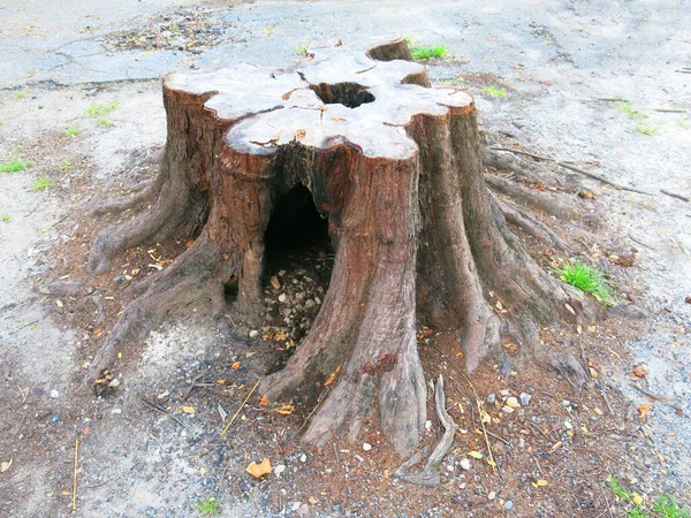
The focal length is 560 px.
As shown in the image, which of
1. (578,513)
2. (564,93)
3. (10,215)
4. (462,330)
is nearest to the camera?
(578,513)

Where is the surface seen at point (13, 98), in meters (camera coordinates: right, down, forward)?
(-3.93, -1.90, 6.62)

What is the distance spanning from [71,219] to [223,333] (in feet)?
6.68

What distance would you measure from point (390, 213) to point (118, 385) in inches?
66.9

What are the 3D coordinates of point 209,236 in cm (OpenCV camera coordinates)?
(-78, -13, 319)

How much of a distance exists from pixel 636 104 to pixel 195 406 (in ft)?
19.6

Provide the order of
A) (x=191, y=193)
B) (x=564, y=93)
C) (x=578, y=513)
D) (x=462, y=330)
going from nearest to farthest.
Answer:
(x=578, y=513)
(x=462, y=330)
(x=191, y=193)
(x=564, y=93)

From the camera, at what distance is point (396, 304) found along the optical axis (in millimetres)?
2703

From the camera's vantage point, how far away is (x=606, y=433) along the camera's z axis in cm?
266

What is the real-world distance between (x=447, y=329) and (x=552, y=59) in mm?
6042

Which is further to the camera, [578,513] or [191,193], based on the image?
[191,193]

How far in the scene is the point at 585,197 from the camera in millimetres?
4539

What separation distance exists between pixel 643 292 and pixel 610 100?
366cm

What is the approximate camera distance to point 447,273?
3.02 metres

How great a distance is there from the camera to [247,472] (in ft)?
8.22

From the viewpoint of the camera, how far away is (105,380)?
2.97 metres

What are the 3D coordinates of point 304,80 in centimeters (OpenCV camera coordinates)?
(-23, -103, 321)

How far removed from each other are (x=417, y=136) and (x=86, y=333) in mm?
2211

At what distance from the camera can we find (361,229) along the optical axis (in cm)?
262

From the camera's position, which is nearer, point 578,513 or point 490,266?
point 578,513

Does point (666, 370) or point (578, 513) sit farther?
point (666, 370)

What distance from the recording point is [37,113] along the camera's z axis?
6.24m

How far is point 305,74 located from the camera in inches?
129
